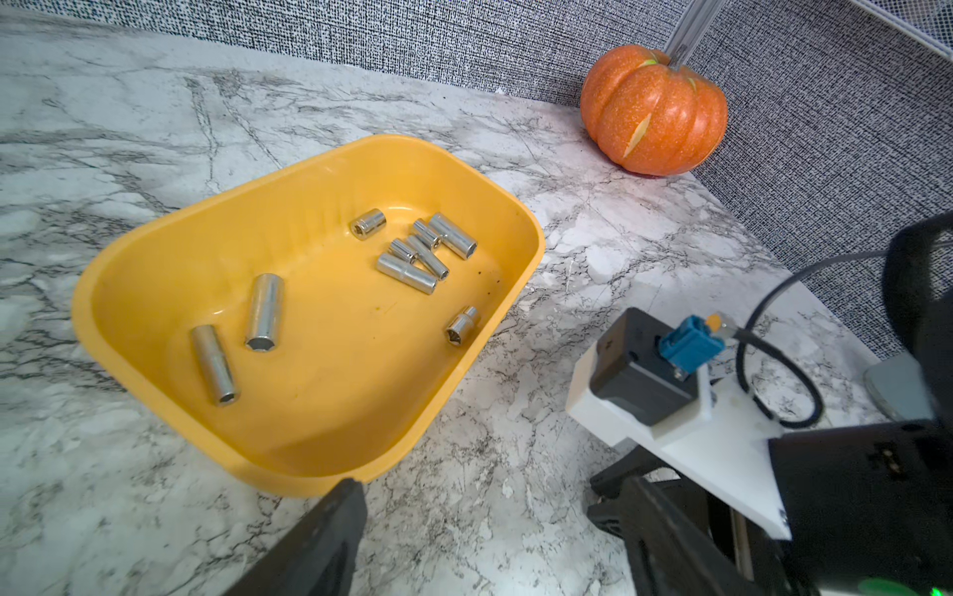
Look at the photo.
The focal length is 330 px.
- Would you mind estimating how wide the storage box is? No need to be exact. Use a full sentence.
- To fit around the storage box, the fingers should spread 157 mm.
